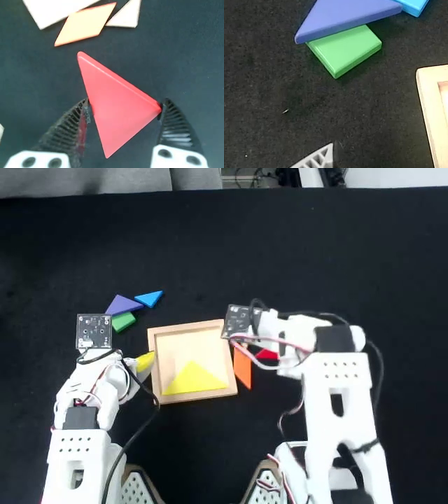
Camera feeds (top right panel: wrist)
the green square located at x=346, y=49 measured width - 1 in
